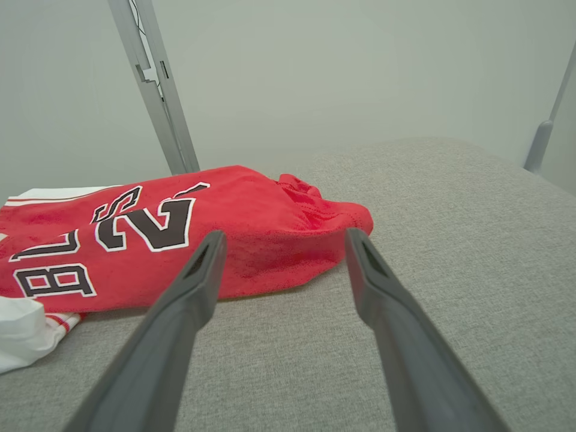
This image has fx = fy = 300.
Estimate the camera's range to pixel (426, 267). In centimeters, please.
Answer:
~24.5 centimeters
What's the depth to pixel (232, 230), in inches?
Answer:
~8.2 inches
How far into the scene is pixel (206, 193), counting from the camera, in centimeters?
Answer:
~24.0 centimeters
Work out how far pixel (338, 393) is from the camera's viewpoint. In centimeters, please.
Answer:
~17.6 centimeters
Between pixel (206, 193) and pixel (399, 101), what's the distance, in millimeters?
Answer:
~648 millimeters
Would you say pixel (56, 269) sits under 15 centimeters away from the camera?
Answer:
no
